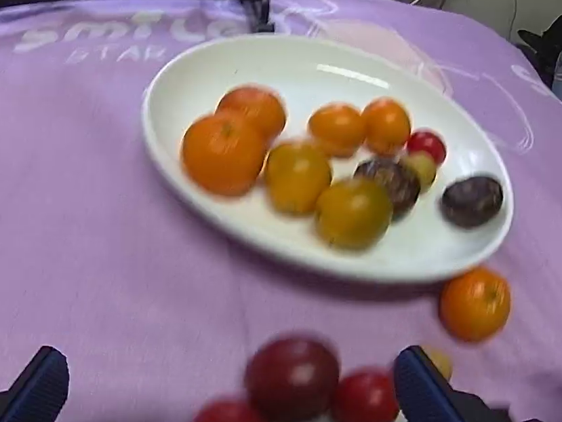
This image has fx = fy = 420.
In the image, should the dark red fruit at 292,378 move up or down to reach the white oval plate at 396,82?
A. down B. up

B

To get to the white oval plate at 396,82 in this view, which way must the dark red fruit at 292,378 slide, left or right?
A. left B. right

B

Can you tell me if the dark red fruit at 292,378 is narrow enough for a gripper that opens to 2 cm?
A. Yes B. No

B

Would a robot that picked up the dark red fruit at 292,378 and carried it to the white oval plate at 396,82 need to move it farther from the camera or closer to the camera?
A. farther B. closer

A

